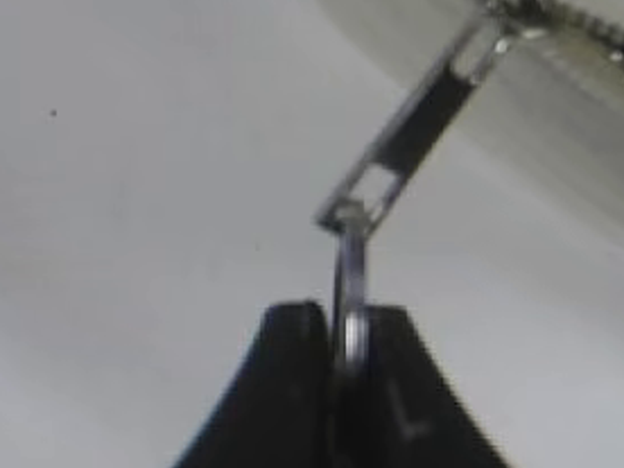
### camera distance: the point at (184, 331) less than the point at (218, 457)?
No.

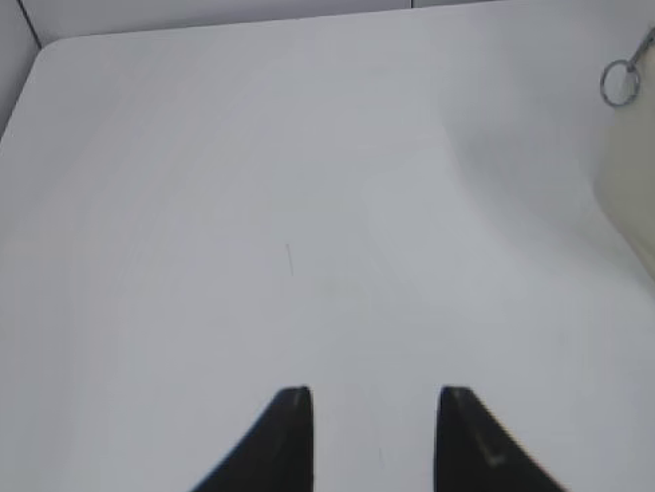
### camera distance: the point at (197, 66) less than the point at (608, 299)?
No.

